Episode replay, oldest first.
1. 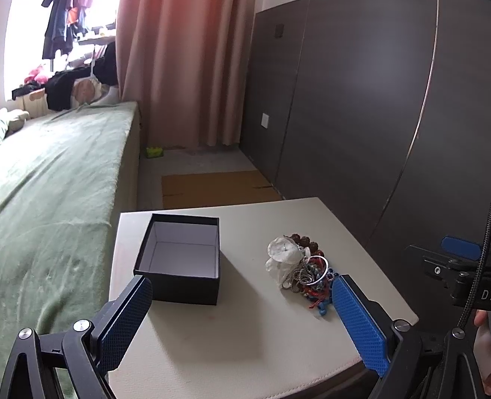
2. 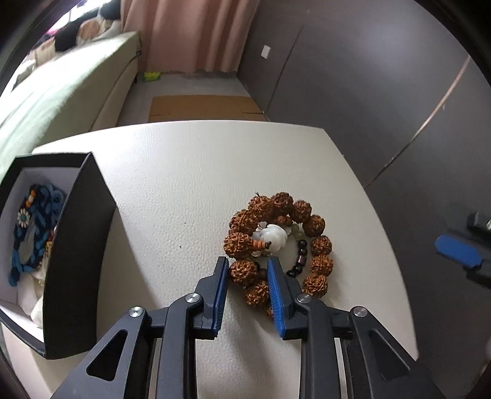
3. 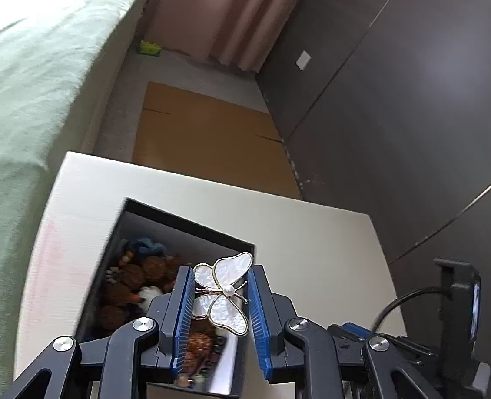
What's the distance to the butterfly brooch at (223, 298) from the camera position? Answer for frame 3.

11.9 centimetres

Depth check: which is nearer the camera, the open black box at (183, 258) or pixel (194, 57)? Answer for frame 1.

the open black box at (183, 258)

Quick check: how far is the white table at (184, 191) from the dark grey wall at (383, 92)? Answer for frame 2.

61.1 centimetres

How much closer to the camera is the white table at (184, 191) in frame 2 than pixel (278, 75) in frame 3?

122.0 centimetres

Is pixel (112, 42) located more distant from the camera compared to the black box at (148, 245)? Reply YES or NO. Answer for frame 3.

YES

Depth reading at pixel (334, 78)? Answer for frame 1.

82.4 centimetres

